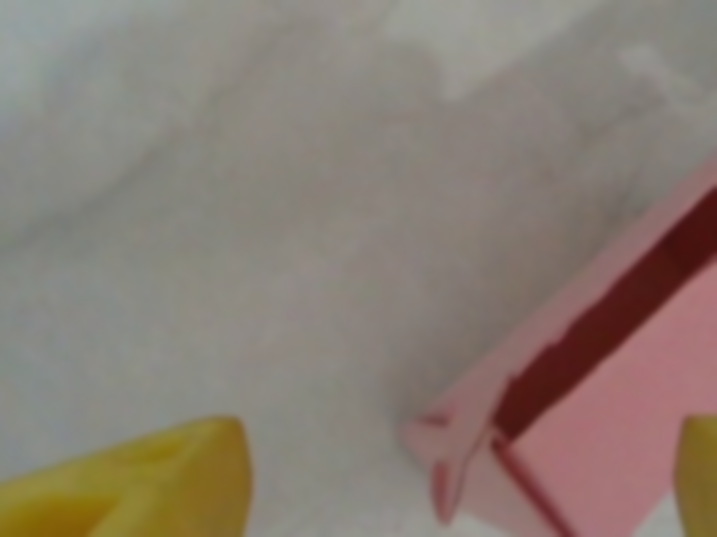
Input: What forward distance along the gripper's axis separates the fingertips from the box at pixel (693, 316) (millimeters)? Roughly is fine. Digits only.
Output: 89
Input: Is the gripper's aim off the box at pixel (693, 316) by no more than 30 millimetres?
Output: no
